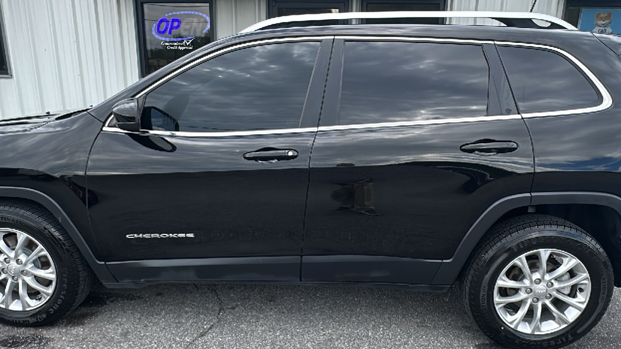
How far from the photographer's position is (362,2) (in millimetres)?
6815

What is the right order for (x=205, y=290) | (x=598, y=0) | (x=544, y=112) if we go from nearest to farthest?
1. (x=544, y=112)
2. (x=205, y=290)
3. (x=598, y=0)

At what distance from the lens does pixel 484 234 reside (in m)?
2.66

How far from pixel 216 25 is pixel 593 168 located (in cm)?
578

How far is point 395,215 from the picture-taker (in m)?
2.60

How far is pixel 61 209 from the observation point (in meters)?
2.70

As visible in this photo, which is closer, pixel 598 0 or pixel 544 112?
pixel 544 112

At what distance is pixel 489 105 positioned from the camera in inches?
102

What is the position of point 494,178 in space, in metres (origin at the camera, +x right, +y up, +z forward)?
(1.01, -0.03, 2.51)

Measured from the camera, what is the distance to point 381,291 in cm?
341

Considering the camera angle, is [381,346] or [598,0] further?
[598,0]

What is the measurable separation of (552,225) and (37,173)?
296 centimetres

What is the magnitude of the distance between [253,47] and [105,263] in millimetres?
1574

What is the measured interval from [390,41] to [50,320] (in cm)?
270

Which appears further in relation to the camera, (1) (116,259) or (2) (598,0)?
(2) (598,0)

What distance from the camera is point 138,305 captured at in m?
3.19

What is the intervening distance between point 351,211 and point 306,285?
0.58 meters

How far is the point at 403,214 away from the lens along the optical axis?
2590 mm

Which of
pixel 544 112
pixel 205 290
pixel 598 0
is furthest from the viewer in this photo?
pixel 598 0

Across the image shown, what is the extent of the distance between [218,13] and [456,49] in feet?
16.6

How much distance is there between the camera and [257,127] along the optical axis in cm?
264

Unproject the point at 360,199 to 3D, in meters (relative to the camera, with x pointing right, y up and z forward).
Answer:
(0.28, -0.14, 2.58)

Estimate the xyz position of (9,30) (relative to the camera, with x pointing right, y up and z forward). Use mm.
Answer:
(-4559, 2181, 7132)
